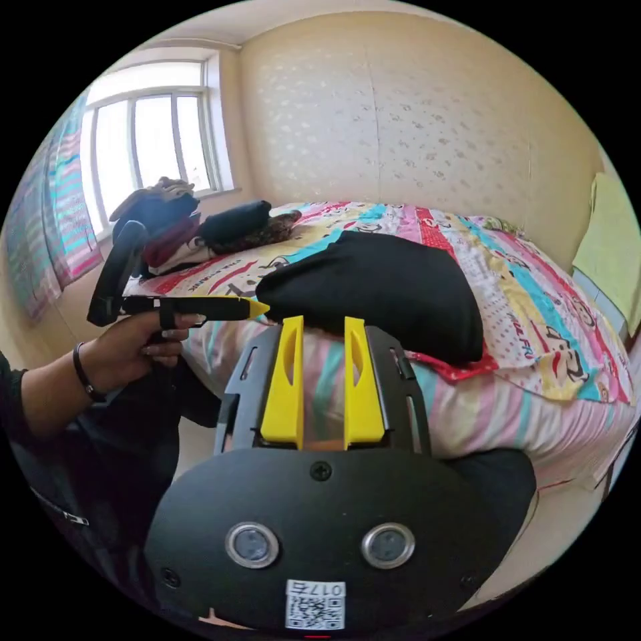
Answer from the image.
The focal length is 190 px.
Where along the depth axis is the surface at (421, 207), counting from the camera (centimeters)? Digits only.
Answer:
140.4
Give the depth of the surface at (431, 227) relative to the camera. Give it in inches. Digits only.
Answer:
35.2
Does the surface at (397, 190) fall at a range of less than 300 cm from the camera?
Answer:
Yes
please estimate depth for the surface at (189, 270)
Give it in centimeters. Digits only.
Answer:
55.3
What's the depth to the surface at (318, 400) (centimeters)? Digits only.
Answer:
22.6
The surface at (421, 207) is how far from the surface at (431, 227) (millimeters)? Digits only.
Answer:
805
